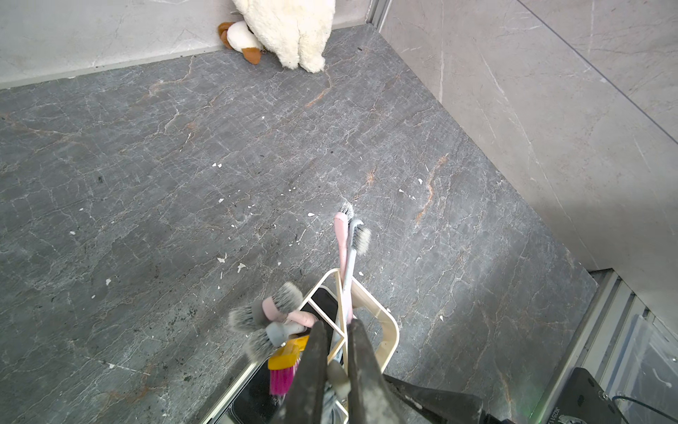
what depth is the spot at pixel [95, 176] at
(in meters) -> Approximately 0.294 meters
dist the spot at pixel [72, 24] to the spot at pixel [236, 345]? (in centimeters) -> Approximately 46.3 centimeters
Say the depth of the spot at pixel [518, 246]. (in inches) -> Approximately 16.3 inches
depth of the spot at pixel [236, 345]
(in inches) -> Approximately 10.3 inches
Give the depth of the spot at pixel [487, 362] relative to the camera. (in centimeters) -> Approximately 32.0 centimeters
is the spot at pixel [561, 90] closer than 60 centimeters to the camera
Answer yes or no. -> Yes
